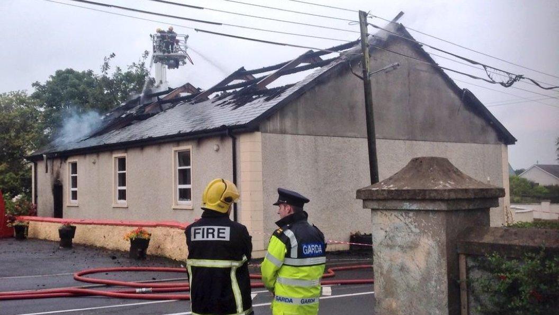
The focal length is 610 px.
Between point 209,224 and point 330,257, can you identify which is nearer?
point 209,224

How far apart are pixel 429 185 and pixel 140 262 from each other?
11761 millimetres

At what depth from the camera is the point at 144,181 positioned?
2120cm

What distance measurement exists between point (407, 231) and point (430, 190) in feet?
1.36

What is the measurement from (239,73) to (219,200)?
2037cm

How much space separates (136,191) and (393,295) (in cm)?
1778

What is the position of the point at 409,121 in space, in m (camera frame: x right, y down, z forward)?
(4.65, -1.30, 21.70)

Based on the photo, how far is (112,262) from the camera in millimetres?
15211

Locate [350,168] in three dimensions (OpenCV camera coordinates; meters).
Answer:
(2.27, 0.36, 19.38)

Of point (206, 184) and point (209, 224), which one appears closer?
point (209, 224)

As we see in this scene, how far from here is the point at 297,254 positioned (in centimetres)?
451

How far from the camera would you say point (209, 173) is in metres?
18.3

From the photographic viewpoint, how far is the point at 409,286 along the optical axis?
4.80 m

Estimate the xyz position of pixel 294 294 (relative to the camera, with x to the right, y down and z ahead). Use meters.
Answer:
(0.11, 1.01, 4.48)

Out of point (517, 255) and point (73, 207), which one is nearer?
point (517, 255)

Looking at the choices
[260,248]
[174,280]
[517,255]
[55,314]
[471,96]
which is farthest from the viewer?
[471,96]

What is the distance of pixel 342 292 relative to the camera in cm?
1080

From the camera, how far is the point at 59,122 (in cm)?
3791

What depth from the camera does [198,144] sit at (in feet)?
61.4

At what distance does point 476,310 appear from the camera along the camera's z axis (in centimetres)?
457

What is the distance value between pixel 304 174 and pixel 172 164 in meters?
4.61

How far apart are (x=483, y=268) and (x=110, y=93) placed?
125 ft

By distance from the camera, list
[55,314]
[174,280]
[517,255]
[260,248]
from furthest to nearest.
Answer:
[260,248]
[174,280]
[55,314]
[517,255]
